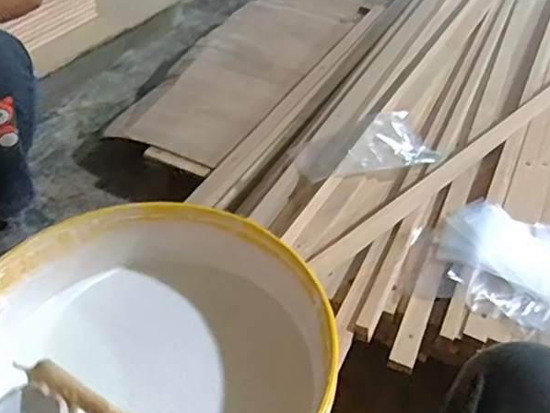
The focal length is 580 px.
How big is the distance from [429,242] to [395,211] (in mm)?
63

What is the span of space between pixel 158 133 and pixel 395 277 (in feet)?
1.98

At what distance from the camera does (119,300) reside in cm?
61.5

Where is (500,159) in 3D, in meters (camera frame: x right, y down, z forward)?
(0.369, -0.078, 0.938)

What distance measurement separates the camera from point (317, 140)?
90.8 cm

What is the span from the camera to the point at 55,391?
0.42 m

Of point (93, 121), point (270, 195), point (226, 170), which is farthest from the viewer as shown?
point (93, 121)

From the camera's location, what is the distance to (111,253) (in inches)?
25.27

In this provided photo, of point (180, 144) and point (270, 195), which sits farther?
point (180, 144)

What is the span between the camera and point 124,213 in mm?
595

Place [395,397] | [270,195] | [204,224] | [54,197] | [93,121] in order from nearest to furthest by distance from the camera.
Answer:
[204,224], [395,397], [270,195], [54,197], [93,121]

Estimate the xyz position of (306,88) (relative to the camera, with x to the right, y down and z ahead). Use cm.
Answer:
(6.3, -23.4, 116.1)

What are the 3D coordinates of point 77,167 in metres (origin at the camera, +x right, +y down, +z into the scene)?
(-0.403, -0.080, 1.213)

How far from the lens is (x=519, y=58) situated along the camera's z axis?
3.845 ft

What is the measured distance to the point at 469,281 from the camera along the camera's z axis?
73.2cm

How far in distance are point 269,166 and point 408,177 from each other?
0.760 feet

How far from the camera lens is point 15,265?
0.55 meters

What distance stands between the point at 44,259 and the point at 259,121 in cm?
66.1

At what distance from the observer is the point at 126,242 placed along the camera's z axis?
637mm

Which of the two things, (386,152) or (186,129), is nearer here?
(386,152)

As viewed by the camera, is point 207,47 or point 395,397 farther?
point 207,47

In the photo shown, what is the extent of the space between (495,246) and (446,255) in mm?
75

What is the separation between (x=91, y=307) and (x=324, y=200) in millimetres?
347
